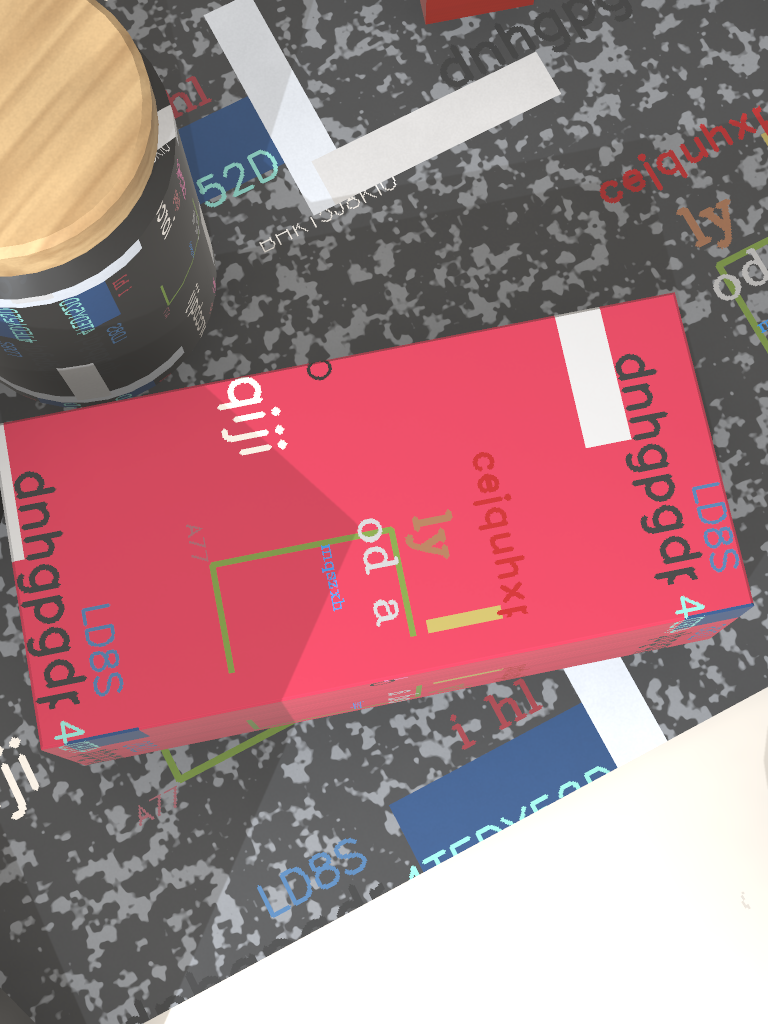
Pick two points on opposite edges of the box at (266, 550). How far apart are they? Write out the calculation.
Real size ≈ 18.2 cm
Endpoints: (18, 599), (717, 462)
Apparent size = √((717 − 18)² + (599 − 462)²) = 712 px
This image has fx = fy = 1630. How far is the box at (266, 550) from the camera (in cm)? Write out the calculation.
Distance from the camera = focal length × real size ÷ apparent size = 1630 × 18.2 ÷ 712 = 41.7 cm
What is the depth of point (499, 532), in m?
0.417
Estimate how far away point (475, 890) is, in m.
0.461
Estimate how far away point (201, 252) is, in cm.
45.6
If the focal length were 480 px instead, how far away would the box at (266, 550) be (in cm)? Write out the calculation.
Distance from the camera = focal length × real size ÷ apparent size = 480 × 18.2 ÷ 712 = 12.3 cm
